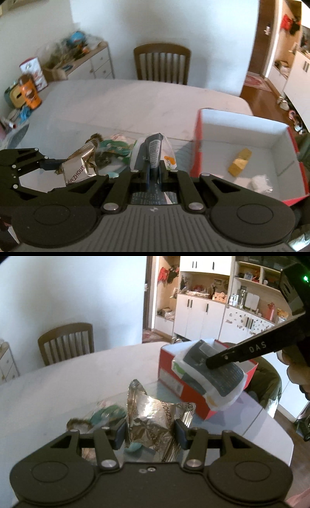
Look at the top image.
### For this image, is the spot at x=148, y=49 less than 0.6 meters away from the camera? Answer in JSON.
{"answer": false}

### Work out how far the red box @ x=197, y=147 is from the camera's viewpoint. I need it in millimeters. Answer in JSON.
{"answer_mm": 282}

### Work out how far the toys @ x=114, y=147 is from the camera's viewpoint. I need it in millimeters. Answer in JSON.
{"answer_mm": 355}

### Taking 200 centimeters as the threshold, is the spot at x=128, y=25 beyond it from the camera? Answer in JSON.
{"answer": false}

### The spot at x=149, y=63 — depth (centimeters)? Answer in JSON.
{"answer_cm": 113.8}

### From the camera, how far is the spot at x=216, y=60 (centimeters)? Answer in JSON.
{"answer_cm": 107.4}

